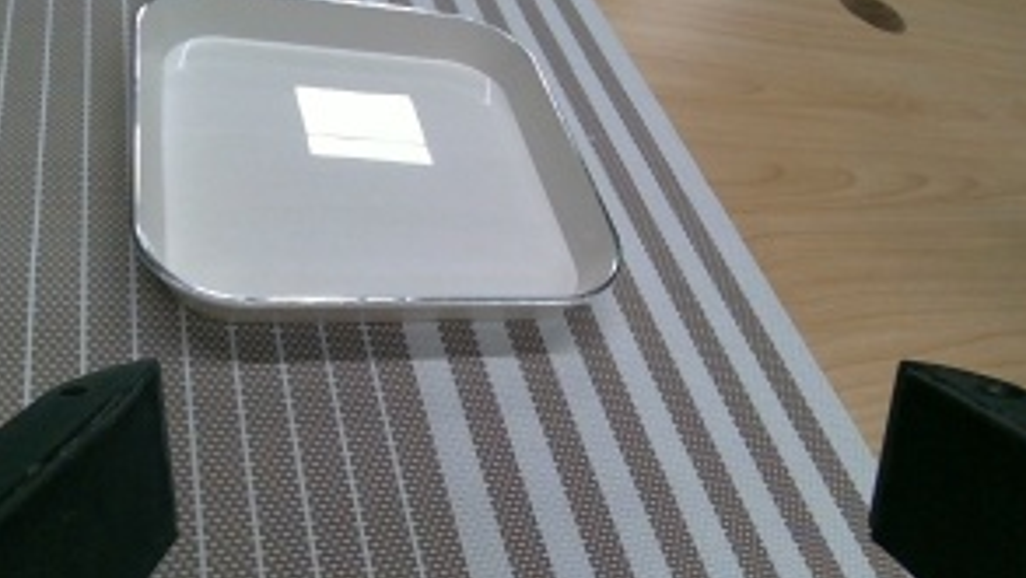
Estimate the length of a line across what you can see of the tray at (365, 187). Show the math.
Real size ≈ 15.2 cm
Edge pixels: (134, 152), (576, 152)
Size in pixels = 576 − 134 = 442 px
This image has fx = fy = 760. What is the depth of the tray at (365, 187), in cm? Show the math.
Depth = focal length × real size ÷ size in pixels = 760 × 15.2 ÷ 442 = 26.1 cm
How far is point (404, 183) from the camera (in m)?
0.27
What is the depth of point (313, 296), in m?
0.23
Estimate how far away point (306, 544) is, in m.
0.18
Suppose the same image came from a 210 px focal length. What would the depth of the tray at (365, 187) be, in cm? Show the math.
Depth = focal length × real size ÷ size in pixels = 210 × 15.2 ÷ 442 = 7.2 cm
